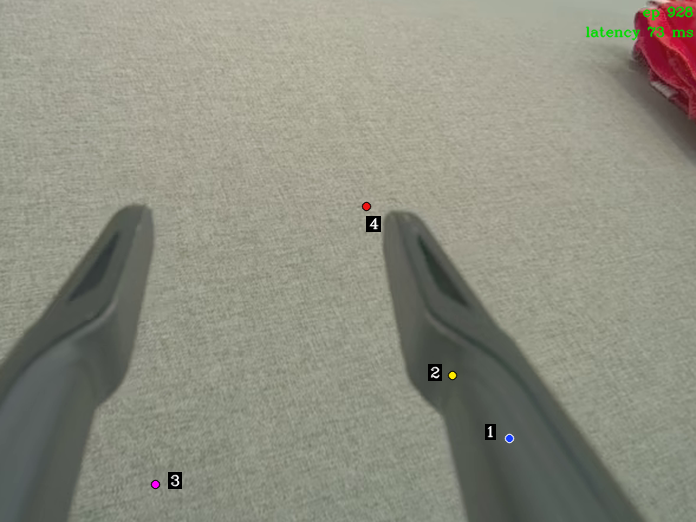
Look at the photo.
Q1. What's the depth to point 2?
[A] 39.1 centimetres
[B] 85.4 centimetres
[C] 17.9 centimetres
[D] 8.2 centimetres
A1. D

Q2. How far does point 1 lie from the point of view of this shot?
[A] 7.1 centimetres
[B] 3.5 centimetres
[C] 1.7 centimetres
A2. A

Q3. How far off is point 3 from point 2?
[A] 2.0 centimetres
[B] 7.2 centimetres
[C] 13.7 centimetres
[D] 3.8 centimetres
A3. C

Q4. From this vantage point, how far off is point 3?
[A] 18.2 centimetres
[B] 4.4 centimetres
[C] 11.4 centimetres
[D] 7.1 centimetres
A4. A

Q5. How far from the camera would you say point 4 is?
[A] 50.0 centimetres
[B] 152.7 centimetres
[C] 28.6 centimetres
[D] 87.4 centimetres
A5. C

